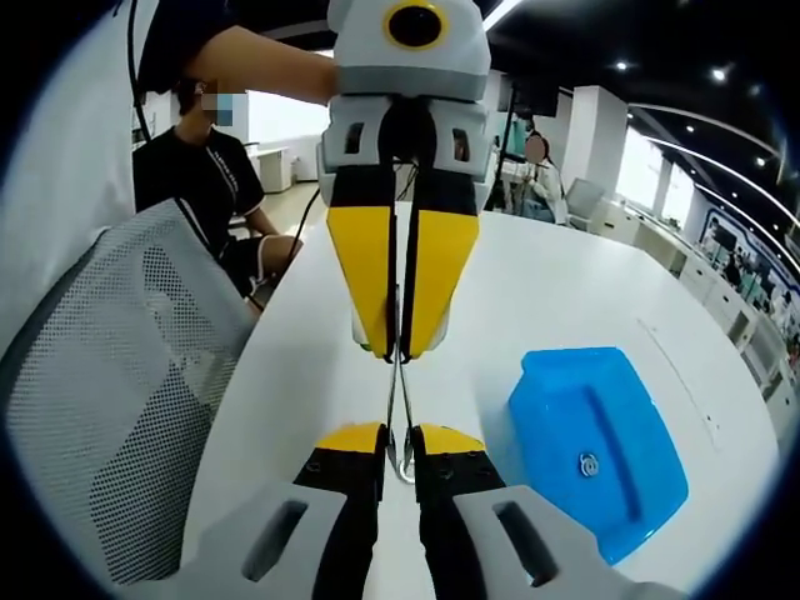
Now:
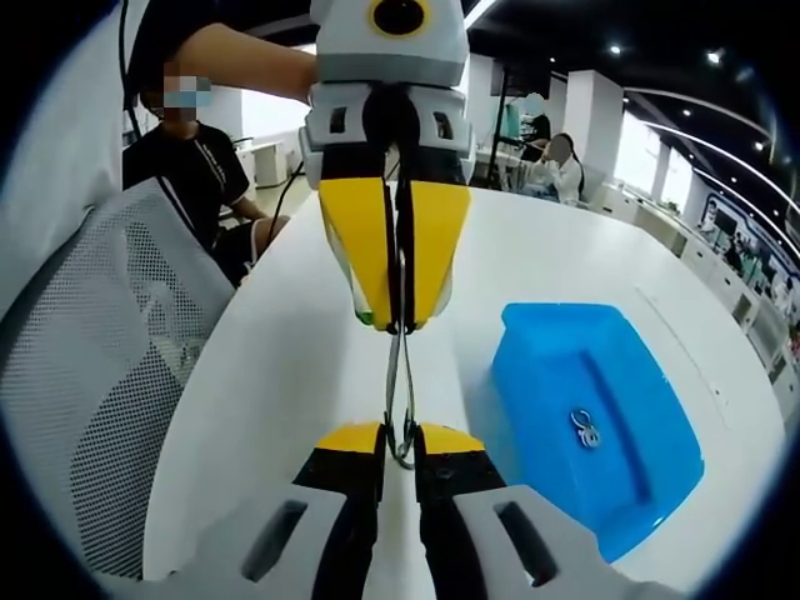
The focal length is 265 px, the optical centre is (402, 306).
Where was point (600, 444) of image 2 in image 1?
[598, 472]
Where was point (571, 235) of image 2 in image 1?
[577, 263]
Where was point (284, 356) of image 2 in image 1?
[313, 393]
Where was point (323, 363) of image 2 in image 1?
[352, 400]
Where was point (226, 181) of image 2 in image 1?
[238, 190]
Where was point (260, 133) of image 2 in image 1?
[267, 138]
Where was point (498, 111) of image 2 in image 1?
[505, 128]
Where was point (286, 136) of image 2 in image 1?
[293, 143]
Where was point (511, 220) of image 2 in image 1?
[521, 248]
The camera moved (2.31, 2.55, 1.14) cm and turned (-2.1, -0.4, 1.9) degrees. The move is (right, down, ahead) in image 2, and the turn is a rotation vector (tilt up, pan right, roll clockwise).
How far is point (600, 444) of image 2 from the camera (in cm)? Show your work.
In image 1: (598, 472)
Lens distortion: too large to triangulate
Depth by eye: about 13.0 cm
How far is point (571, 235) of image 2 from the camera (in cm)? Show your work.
In image 1: (577, 263)
Lens distortion: too large to triangulate
Depth by eye: about 44.7 cm
